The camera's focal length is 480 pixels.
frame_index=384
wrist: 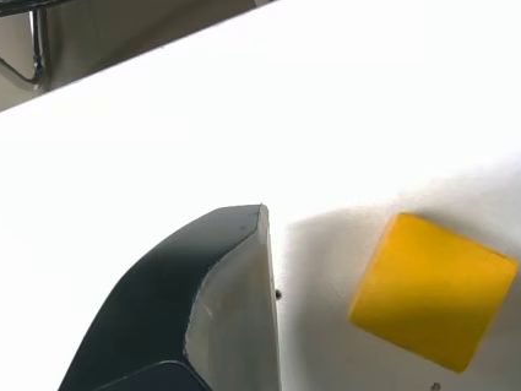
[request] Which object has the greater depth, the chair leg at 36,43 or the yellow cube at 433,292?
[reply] Farther: the chair leg
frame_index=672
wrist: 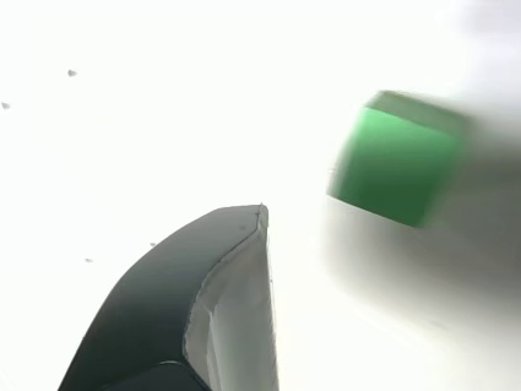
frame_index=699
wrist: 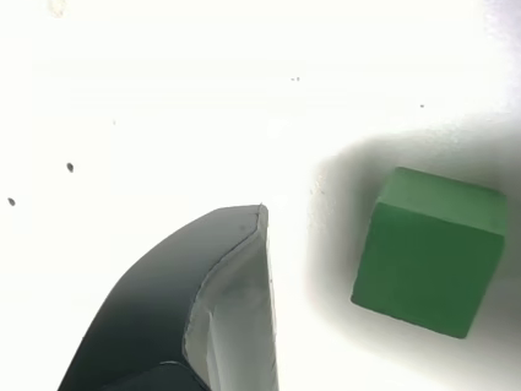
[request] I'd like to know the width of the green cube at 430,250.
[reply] Maybe 0.039 meters.
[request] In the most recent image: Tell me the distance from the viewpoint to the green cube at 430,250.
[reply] Maybe 0.148 meters.
